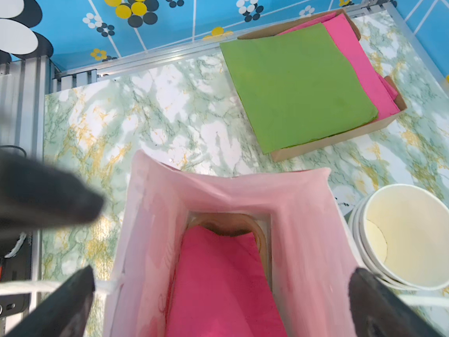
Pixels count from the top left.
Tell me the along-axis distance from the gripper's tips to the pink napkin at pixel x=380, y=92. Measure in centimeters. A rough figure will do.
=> 35 cm
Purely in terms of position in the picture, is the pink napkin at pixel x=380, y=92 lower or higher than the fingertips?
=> higher
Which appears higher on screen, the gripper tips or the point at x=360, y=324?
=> the gripper tips
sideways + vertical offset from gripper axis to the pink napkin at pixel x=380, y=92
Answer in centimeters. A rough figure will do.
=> right 26 cm, down 5 cm
